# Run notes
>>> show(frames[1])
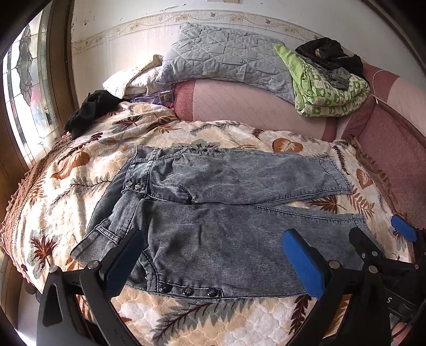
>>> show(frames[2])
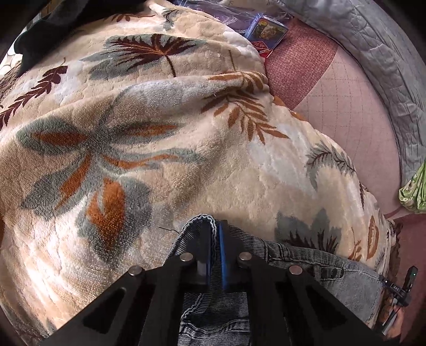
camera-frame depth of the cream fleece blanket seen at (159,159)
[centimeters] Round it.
~12 centimeters
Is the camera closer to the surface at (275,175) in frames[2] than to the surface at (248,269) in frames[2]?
no
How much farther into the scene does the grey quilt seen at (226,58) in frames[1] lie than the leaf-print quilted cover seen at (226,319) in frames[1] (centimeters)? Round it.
~34 centimeters
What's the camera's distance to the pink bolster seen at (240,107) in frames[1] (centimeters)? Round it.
~62 centimeters
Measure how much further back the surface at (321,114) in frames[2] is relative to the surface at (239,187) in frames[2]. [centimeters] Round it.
~10 centimeters
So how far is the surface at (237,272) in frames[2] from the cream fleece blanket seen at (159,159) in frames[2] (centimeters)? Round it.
~9 centimeters
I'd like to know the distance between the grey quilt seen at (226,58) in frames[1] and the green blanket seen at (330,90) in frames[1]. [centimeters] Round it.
~44 centimeters
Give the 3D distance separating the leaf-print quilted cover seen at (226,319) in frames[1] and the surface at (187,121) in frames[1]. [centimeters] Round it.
~67 centimeters
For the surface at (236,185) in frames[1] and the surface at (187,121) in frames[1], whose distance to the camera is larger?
the surface at (187,121) in frames[1]
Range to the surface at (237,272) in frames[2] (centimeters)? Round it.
~7 centimeters
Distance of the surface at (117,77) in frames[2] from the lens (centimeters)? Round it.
~13 centimeters
